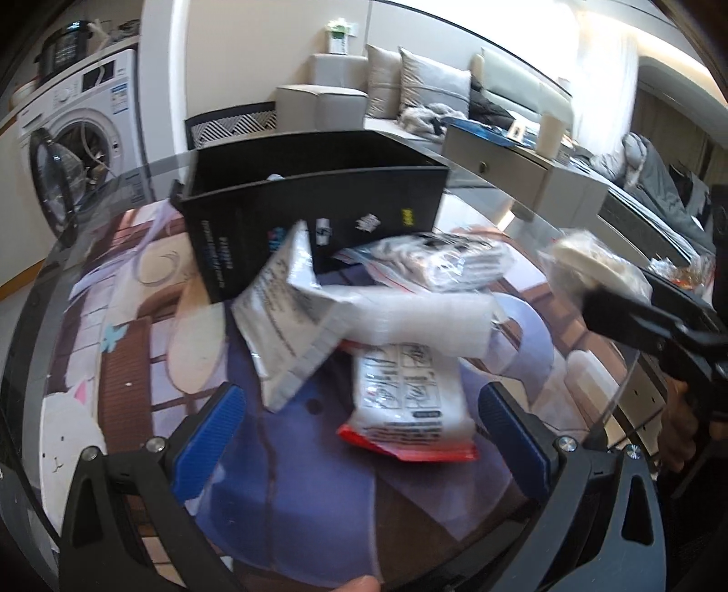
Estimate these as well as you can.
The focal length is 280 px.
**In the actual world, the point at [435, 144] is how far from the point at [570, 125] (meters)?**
It comes to 2.701 meters.

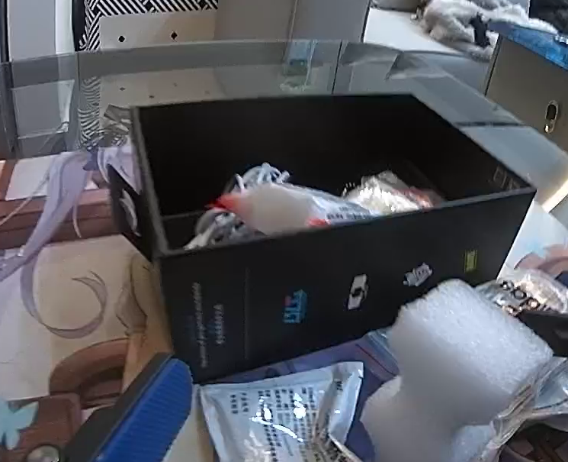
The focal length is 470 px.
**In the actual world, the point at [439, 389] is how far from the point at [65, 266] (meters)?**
It comes to 0.211 meters.

